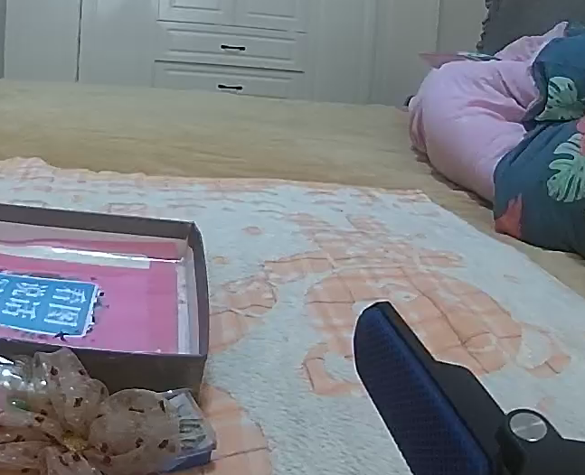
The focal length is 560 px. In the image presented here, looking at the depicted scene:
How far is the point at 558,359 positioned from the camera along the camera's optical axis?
0.427m

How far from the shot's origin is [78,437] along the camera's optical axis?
248mm

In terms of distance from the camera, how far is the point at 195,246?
19.14 inches

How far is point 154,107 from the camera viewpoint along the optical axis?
1.384m

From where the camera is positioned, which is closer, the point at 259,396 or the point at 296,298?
the point at 259,396

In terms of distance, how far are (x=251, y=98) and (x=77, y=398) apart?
1.643 m

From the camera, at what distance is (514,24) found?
1949 mm

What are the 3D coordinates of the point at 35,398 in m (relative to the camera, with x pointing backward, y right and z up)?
(-0.267, -0.131, -0.091)

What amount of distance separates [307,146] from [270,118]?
0.360m

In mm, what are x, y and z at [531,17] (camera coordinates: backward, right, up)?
(-1849, 951, 756)

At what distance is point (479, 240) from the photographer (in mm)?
683

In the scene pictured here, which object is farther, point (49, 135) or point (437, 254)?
point (49, 135)

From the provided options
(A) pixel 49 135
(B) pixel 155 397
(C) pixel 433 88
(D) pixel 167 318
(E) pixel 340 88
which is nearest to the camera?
(B) pixel 155 397

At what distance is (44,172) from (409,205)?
51.5 centimetres

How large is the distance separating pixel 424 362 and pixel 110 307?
0.358m

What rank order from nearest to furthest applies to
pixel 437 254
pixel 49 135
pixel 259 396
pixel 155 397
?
pixel 155 397 → pixel 259 396 → pixel 437 254 → pixel 49 135

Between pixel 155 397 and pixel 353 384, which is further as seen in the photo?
pixel 353 384

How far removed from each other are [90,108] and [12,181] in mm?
668

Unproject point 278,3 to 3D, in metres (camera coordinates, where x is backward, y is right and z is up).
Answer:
(-2.691, -0.029, 1.191)

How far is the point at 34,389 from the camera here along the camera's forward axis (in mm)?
270

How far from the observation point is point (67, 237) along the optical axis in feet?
1.612

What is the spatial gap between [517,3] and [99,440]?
221.7 centimetres

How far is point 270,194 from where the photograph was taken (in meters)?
0.769
